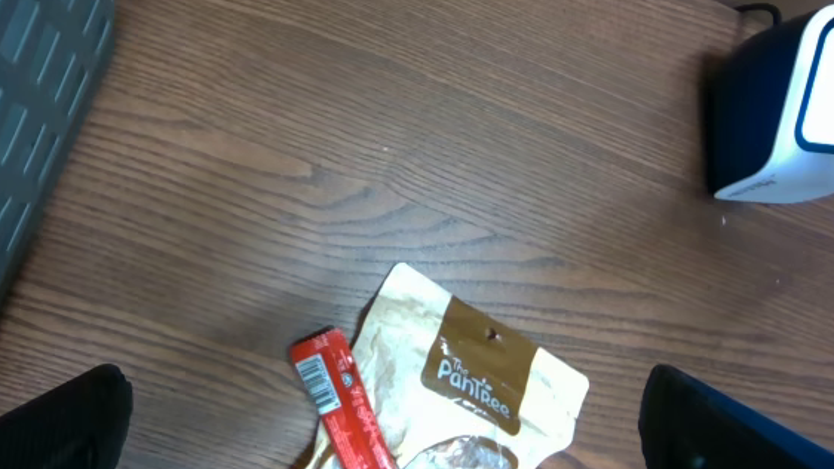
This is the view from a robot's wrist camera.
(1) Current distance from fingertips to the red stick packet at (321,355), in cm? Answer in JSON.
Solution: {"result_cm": 19.6}
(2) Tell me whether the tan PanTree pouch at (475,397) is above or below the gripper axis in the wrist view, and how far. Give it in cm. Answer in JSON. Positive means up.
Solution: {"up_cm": -14.6}
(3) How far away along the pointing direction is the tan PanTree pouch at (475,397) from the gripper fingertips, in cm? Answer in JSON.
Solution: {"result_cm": 14.0}
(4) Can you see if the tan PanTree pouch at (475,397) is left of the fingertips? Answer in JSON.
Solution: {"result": false}
